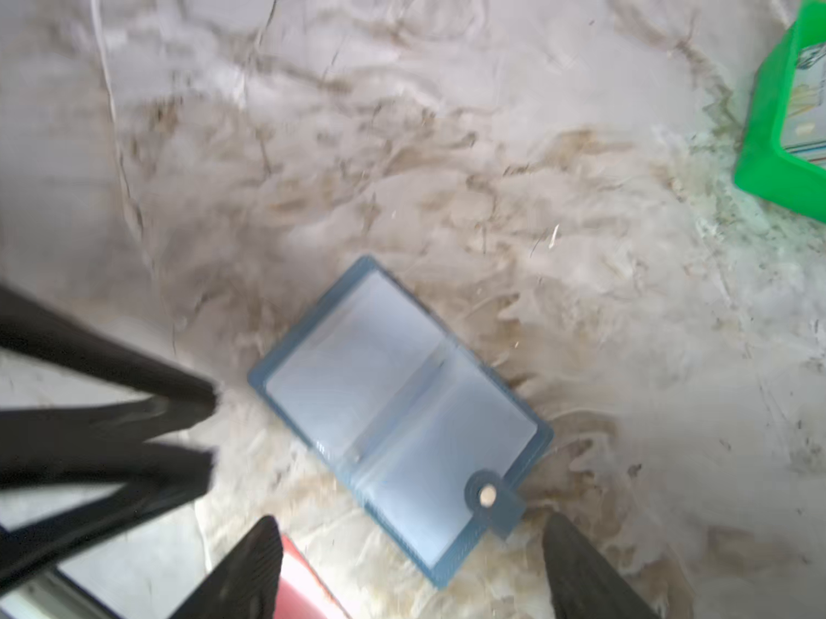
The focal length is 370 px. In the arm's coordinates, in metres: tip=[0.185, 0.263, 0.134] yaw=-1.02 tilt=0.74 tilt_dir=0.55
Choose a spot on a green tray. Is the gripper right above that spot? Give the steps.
Green tray: pixel (777, 176)
Where the gripper would land: (415, 482)
Gap right in the image: about 0.238 m
Gap up in the image: about 0.180 m
Image right, in the arm's axes = (cos(yaw), sin(yaw)) = (cos(-1.02), sin(-1.02)) = (0.523, -0.852)
Image up, in the arm's axes = (-sin(yaw), cos(yaw)) = (0.852, 0.523)
Move = gap right * image right + gap up * image up = 0.238 * (0.523, -0.852) + 0.180 * (0.852, 0.523) = (0.278, -0.109) m
Goal = tip + move = (0.185, 0.263) + (0.278, -0.109) = (0.463, 0.154) m
Length of the move = sqrt(0.278^2 + (-0.109)^2) = 0.299 m
Lined up (within 0.02 m)? 0.299 >= 0.02, so no
